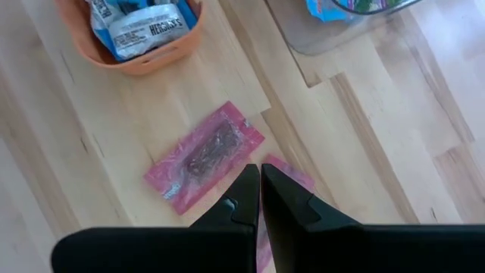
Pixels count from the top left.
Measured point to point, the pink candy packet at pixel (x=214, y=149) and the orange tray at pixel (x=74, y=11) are 7 inches apart.
